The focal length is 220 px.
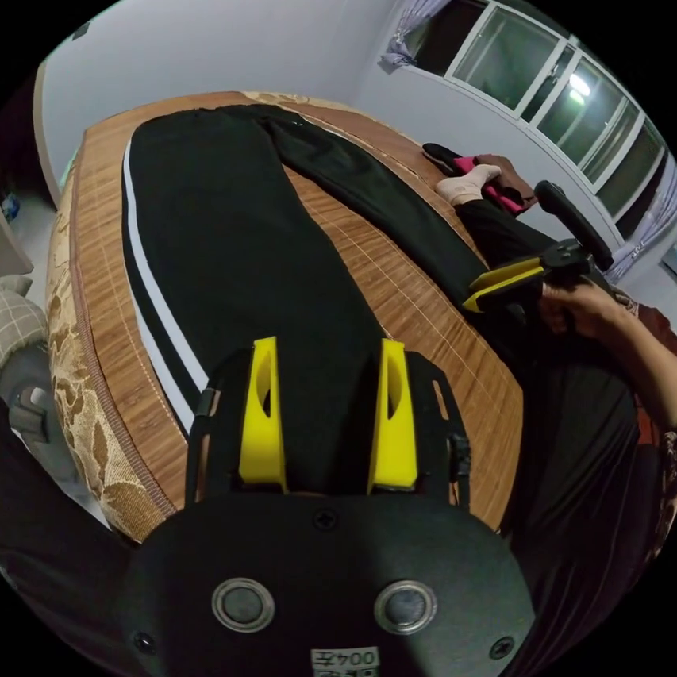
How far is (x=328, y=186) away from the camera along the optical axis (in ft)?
1.260

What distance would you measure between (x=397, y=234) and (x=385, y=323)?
198 mm

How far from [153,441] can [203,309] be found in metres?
0.130

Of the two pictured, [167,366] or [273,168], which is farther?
[273,168]

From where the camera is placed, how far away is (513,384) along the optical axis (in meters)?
0.336

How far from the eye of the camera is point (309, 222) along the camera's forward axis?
30.6 cm

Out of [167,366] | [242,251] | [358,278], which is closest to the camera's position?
[167,366]

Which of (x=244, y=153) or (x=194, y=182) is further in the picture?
(x=244, y=153)

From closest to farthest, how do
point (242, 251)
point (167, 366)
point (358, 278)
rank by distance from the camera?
point (167, 366) < point (242, 251) < point (358, 278)

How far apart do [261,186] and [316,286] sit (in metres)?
0.222

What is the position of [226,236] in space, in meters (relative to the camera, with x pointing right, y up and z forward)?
(-0.137, 0.128, 0.240)

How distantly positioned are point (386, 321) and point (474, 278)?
258 millimetres

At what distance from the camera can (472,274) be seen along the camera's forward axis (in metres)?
0.401

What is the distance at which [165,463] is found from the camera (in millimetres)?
129

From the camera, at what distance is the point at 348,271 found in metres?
0.294

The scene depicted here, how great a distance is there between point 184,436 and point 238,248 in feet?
0.682

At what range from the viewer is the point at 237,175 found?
0.987ft

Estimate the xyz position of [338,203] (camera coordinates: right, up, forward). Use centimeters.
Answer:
(0.2, 25.1, 37.5)

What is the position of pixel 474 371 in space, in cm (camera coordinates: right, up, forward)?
(20.6, -4.8, 30.3)

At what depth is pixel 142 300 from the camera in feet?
0.563

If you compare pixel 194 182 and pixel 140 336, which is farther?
pixel 194 182

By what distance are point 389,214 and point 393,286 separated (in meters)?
0.176

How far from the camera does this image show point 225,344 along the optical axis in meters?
0.187
